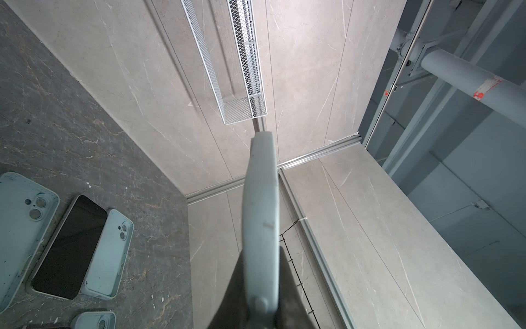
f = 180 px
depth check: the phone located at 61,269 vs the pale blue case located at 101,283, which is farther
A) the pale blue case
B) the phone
A) the pale blue case
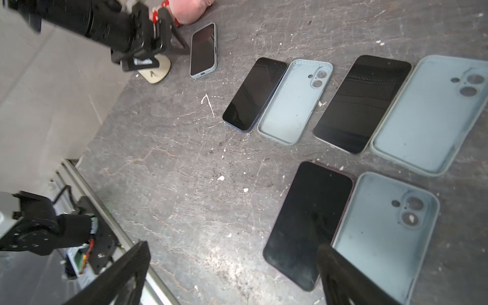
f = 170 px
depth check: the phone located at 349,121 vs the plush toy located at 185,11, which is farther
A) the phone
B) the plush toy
B) the plush toy
